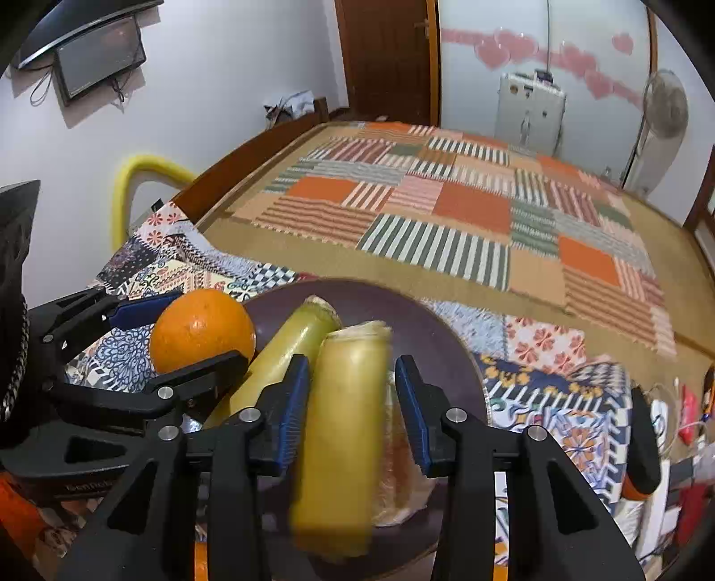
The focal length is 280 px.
Question: I want to know how far the plate located at <424, 322> is from the camera. Use centimetres. Roughly is fine.
Answer: It's about 17 cm away.

Question: Report the point-to-point distance between the plate located at <424, 322> and the pale pink peeled fruit segment located at <402, 469>. Use centimetres. Roughly is fine.
Answer: Roughly 9 cm.

Question: Roughly how far is the spot at pixel <294, 417> from the orange located at <201, 329> in the actual scene? Use centimetres. Roughly is fine.
Answer: Straight line: 7 cm.

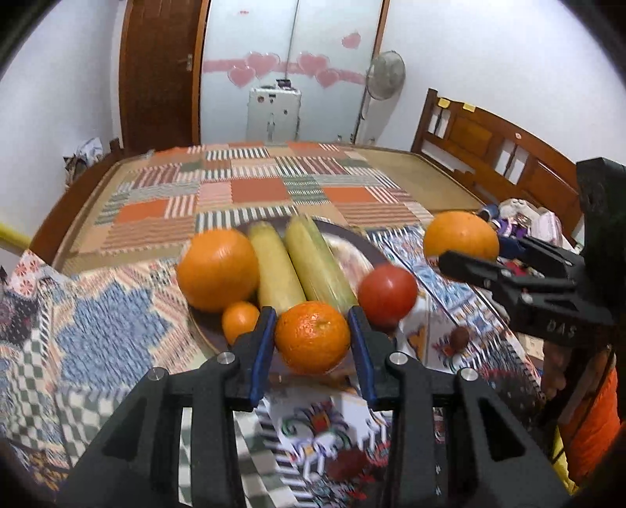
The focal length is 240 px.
Question: I want to know how far the small tangerine located at <312, 337> is from the camera. Use centimetres. Roughly is fine.
Answer: It's about 10 cm away.

Question: Report the point-to-point distance between the small tangerine located at <312, 337> and the spot at pixel <184, 399>. Use centimetres. Roughly is fine.
Answer: Roughly 6 cm.

Question: Roughly how far is the spot at pixel <381, 269> from the red tomato located at <387, 294> in the actual scene? Use centimetres. Roughly is fine.
Answer: Straight line: 2 cm.

